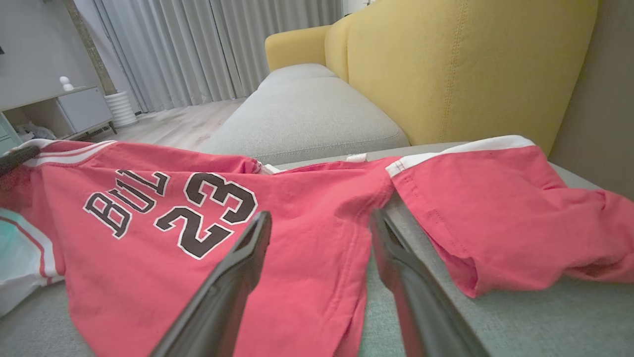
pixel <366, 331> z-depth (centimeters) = 16
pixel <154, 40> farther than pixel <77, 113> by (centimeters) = 91
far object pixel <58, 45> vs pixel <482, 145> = pixel <58, 45>
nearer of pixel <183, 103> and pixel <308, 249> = pixel <308, 249>
